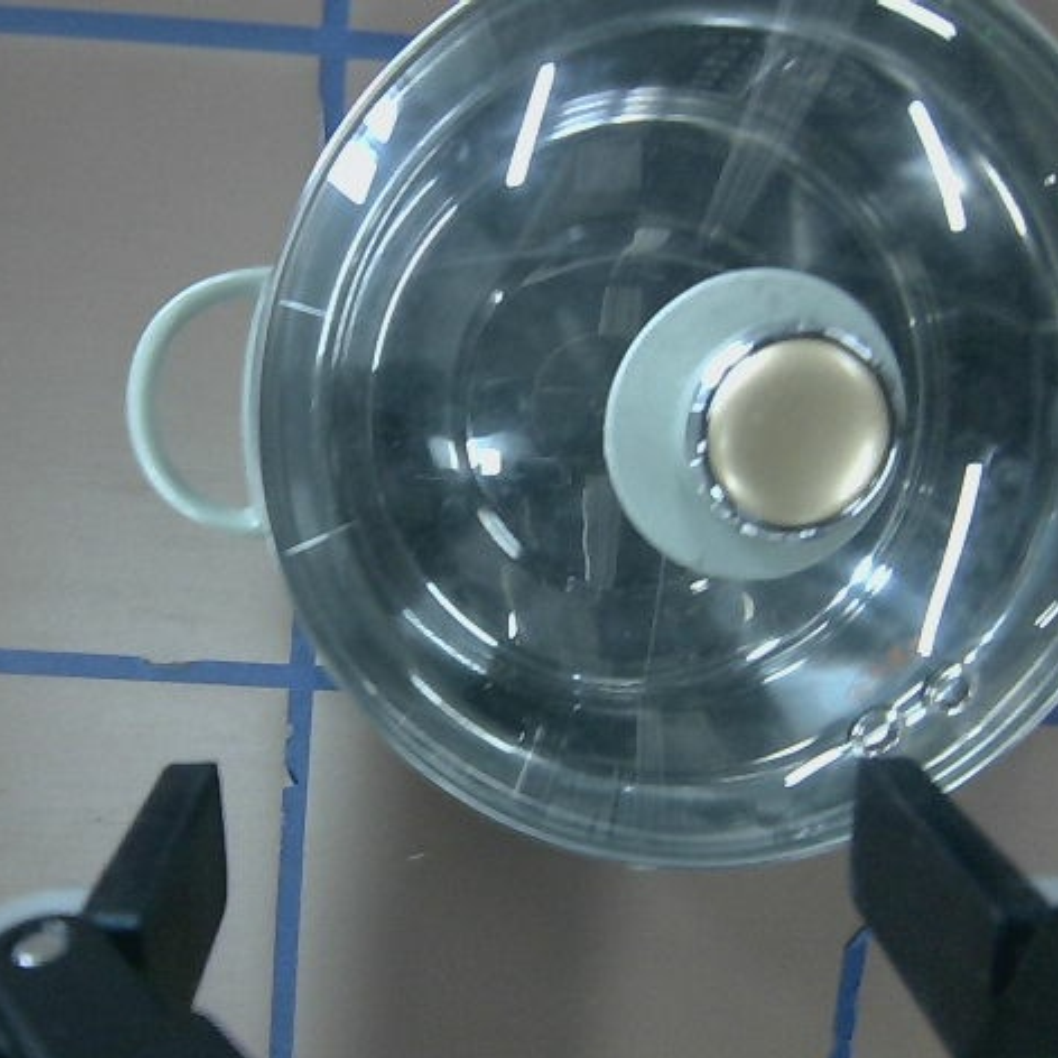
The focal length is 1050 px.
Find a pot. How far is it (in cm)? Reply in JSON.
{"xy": [702, 393], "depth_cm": 21.7}
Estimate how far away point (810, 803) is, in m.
0.289
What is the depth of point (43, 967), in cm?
9.6
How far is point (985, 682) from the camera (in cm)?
28.8
